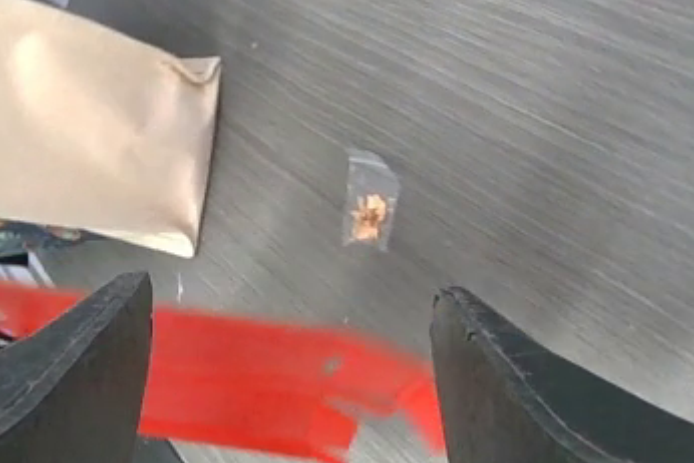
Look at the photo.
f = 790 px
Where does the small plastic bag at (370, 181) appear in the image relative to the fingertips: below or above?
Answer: above
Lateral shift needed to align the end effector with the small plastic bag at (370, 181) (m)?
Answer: 0.041 to the right
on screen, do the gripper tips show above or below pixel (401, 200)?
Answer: below
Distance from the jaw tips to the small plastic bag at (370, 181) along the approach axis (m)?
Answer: 0.226
